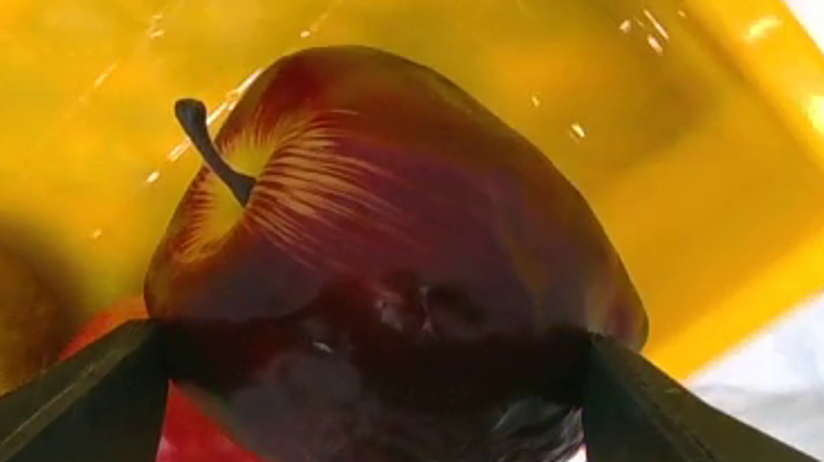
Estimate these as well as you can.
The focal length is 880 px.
Estimate the glossy dark red plastic apple located at x=382, y=281's real width, not how big it looks in the image. Answer in centimeters. Number only.
=> 7.2
I'd like the distance from the camera to the glossy dark red plastic apple located at x=382, y=281. Answer in centimeters. Number only.
=> 12.4
